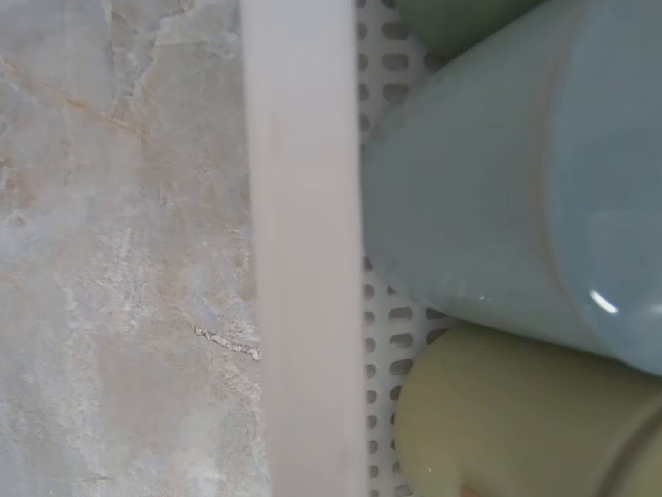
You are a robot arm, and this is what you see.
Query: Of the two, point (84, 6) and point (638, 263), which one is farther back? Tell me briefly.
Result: Point (84, 6), by depth.
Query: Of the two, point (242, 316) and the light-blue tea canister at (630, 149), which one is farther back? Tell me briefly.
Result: Point (242, 316), by depth.
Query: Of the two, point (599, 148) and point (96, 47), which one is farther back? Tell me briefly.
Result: Point (96, 47), by depth.
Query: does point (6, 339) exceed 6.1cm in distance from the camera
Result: yep
